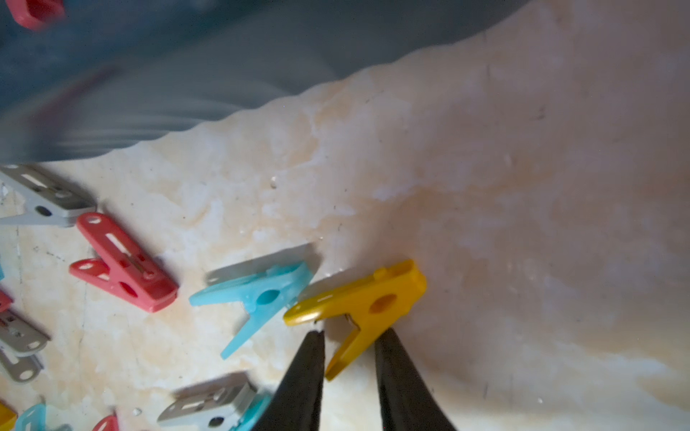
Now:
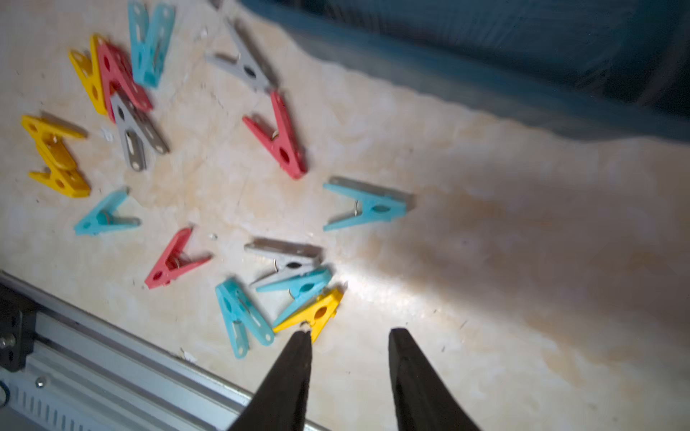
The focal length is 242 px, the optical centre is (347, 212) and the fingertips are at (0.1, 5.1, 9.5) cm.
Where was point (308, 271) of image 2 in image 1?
[238, 418]
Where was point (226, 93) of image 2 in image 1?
[58, 242]
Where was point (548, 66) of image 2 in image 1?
out of view
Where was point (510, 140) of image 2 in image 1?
[394, 85]
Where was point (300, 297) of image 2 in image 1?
out of view
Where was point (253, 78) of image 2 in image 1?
[50, 216]
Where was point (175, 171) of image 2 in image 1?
[67, 356]
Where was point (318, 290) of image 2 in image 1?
out of view
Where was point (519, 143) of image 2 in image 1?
[410, 81]
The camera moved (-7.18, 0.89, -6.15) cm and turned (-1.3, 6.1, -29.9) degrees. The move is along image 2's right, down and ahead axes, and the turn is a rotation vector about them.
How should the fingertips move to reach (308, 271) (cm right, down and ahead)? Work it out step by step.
Same point in image 1: (238, 418)
Lens distortion: small
Corrected for the turn = (238, 418) rotated by (1.3, -6.1, 29.9) degrees = (113, 332)
Shift in x = 113 - 308 = -195 px
Pixels from centre = 113 - 347 = -234 px
Depth = (focal length · move right - pixels from centre · move ahead) / shift = (242 · (-7.18) - (-234) · (-6.15)) / (-195) = (-1737.56 - 1439.1) / (-195) = -3176.66 / (-195) = 16.3 cm
Right of the camera ≈ -2.6 cm
Down from the camera ≈ 3.7 cm
From the fingertips = (right, down, depth) - fingertips = (-2.6, 3.7, 16.3) - (0.1, 5.1, 9.5) = (-2.7, -1.4, 6.8) cm
Between the fingers? no
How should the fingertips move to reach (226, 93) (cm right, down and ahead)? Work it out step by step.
Same point in image 1: (58, 242)
Lens distortion: small
Corrected for the turn = (58, 242) rotated by (1.3, -6.1, 29.9) degrees = (15, 63)
Shift in x = 15 - 226 = -211 px
Pixels from centre = 15 - 347 = -332 px
Depth = (focal length · move right - pixels from centre · move ahead) / shift = (242 · (-7.18) - (-332) · (-6.15)) / (-211) = (-1737.56 - 2041.8) / (-211) = -3779.36 / (-211) = 17.9 cm
Right of the camera ≈ -9.0 cm
Down from the camera ≈ -8.3 cm
From the fingertips = (right, down, depth) - fingertips = (-9.0, -8.3, 17.9) - (0.1, 5.1, 9.5) = (-9.1, -13.4, 8.4) cm
Between the fingers? no
